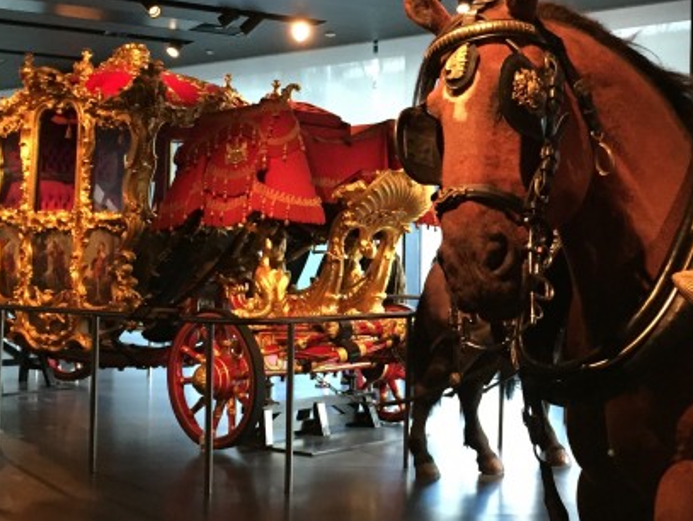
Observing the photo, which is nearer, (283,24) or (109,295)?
(109,295)

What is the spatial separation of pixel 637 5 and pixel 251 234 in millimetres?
4306

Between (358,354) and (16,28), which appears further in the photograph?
(16,28)

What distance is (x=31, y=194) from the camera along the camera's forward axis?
257 inches

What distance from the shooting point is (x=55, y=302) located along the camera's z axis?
6397 mm

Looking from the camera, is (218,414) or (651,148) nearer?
(651,148)

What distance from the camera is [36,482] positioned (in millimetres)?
5374

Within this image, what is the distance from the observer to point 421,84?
185cm

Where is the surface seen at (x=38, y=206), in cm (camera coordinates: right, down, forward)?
(-192, -34, 657)

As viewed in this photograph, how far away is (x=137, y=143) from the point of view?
20.4ft

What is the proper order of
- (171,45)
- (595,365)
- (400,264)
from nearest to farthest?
(595,365)
(400,264)
(171,45)

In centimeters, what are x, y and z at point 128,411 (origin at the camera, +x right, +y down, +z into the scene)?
(-160, 112, 773)

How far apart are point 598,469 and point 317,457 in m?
4.15

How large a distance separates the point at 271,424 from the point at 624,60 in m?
4.66

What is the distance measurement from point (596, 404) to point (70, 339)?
5.10 meters

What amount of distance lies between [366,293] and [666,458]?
4508 millimetres

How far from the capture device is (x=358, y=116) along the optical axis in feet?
35.7

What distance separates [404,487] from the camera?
517 cm

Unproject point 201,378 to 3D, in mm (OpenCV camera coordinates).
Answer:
(-838, 694, 6051)

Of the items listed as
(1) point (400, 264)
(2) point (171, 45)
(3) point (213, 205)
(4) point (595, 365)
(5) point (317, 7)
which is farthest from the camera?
(2) point (171, 45)

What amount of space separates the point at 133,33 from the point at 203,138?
459cm

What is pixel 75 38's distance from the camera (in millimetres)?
10646
